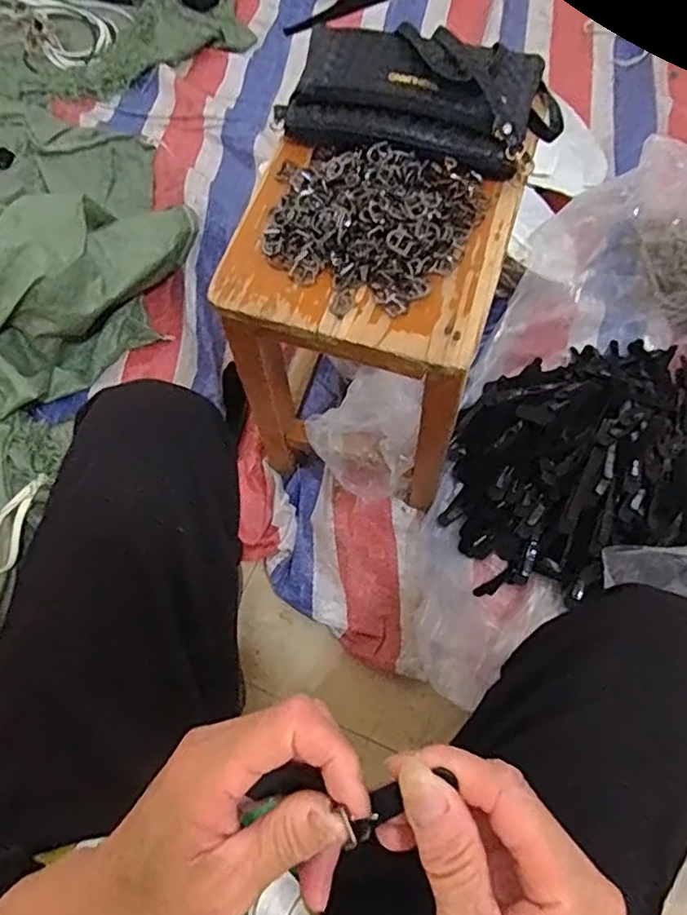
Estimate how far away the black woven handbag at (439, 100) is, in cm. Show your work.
Edges: (300, 73), (563, 120)
Real span ≈ 23.8 cm
Span in pixels = √((563 - 300)² + (120 - 73)²) = 267 px
Focal length ≈ 620 px
Distance = focal length × real span / span in pixels = 620 × 23.8 / 267 = 55.3 cm
